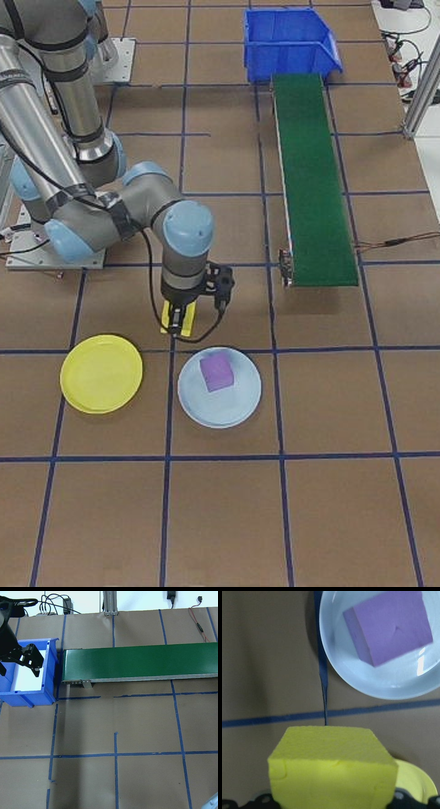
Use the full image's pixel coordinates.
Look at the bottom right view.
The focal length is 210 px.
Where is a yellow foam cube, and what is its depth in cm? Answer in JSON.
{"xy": [332, 768], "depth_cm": 10.4}
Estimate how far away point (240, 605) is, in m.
0.238
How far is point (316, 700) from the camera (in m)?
0.275
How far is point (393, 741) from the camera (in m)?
0.297
